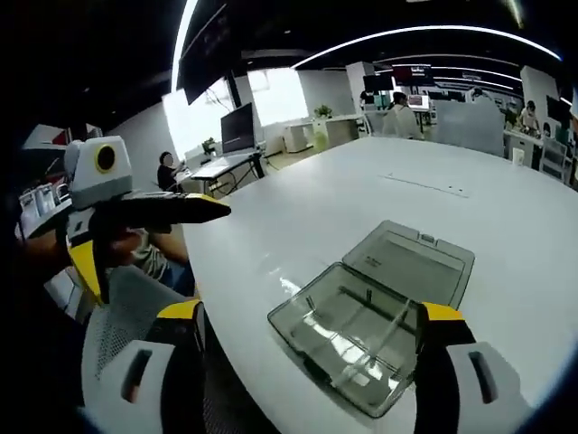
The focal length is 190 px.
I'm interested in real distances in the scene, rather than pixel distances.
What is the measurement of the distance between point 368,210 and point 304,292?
0.265 m

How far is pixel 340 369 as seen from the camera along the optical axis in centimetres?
15.9

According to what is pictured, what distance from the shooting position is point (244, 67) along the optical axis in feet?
11.127

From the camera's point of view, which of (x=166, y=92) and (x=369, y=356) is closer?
(x=369, y=356)

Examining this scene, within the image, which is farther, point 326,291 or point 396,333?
point 326,291

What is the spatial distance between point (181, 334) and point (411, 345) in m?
0.220

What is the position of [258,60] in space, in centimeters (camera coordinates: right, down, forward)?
(-111.3, -389.7, 329.8)

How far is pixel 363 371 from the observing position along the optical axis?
15.0 centimetres

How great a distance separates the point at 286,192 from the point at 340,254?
0.347 m

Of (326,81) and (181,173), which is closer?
(181,173)

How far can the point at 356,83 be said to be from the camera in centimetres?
464.7

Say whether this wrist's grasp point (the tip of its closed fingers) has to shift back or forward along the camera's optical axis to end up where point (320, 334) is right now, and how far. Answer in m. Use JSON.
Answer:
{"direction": "forward", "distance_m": 0.077}

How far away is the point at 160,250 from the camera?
28.98 inches

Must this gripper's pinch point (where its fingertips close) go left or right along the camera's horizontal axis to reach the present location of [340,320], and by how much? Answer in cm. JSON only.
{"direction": "right", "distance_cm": 3.3}

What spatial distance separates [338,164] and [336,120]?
11.552ft

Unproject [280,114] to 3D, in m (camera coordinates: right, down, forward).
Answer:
(-0.635, -2.797, 4.433)

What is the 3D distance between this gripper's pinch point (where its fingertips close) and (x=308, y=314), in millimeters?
126

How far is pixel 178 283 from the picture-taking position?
711 mm

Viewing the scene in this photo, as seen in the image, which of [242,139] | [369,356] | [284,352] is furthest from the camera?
[242,139]

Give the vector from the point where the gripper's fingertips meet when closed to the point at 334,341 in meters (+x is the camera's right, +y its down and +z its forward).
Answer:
(0.024, 0.088, 0.064)

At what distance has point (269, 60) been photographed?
11.381 ft

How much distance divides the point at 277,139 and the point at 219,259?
15.675ft

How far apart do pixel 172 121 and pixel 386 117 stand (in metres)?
4.054

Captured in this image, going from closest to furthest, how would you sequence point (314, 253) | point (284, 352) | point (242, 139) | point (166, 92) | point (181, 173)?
point (284, 352) → point (314, 253) → point (242, 139) → point (181, 173) → point (166, 92)

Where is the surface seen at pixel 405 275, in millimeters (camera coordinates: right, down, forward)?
(132, 71, 219)

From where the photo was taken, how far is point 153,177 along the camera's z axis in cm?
306.5

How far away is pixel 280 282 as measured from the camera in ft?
0.966
